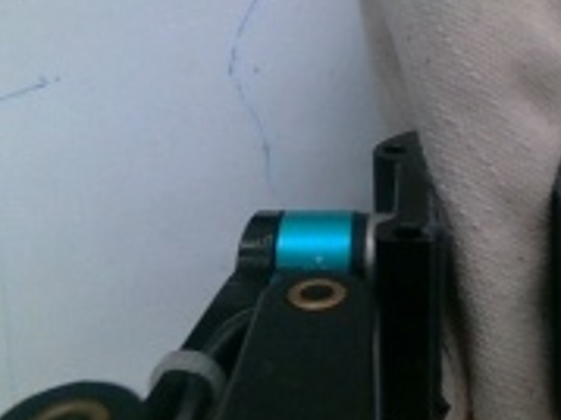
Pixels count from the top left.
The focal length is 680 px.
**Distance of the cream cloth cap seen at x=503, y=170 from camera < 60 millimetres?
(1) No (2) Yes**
1

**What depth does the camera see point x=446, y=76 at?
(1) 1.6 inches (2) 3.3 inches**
2

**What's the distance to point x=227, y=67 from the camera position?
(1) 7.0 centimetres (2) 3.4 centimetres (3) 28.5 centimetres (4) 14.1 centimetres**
4

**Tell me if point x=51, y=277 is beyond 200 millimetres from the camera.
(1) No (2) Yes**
1

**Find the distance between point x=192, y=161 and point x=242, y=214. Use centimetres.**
1.5 centimetres

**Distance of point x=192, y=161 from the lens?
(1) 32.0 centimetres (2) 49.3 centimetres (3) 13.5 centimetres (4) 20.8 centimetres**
3

